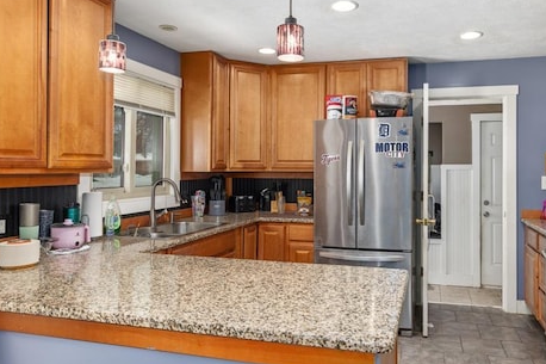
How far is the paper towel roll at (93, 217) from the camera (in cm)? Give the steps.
Edge pixels: (91, 191), (93, 238)
True span ≈ 28.9 cm
Apparent span = √((93 − 91)² + (238 − 191)²) = 47 px
Focal length ≈ 420 px
Distance from the camera = focal length × true span / apparent span = 420 × 28.9 / 47 = 258.3 cm
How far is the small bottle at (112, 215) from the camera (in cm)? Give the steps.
Edge pixels: (112, 198), (112, 235)
True span ≈ 24.1 cm
Apparent span = 235 − 198 = 37 px
Distance from the camera = focal length × true span / apparent span = 420 × 24.1 / 37 = 273.6 cm
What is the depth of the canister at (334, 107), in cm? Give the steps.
Edge pixels: (333, 95), (333, 119)
True span ≈ 21.1 cm
Apparent span = 119 − 95 = 24 px
Distance from the camera = focal length × true span / apparent span = 420 × 21.1 / 24 = 369.2 cm
